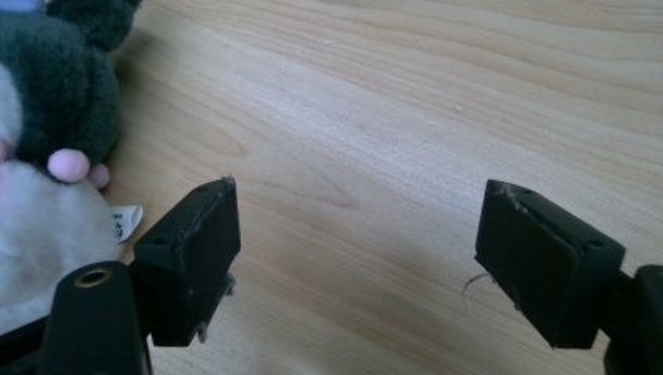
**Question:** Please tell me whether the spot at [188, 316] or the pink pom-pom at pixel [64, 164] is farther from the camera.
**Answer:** The pink pom-pom at pixel [64, 164].

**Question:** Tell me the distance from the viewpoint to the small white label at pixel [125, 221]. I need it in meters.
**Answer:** 0.119 m.

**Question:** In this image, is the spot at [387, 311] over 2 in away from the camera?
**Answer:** Yes.

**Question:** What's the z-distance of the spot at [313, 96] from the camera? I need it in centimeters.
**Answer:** 14.4 cm.

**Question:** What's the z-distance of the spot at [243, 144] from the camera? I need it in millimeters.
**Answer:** 137 mm.

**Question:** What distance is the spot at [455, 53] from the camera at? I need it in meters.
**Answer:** 0.150 m.

